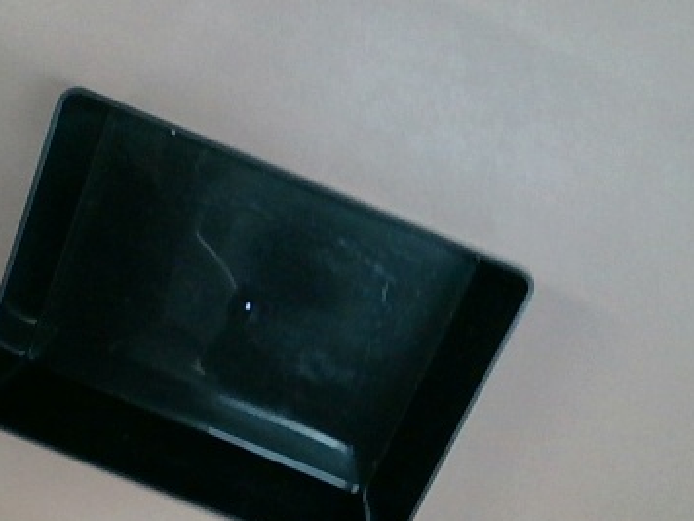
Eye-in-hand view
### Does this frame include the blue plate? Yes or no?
no

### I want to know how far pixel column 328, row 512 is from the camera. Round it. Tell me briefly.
56 centimetres, roughly.

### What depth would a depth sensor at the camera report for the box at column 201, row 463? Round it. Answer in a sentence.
It's 55 centimetres away.

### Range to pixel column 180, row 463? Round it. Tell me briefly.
Roughly 54 centimetres.

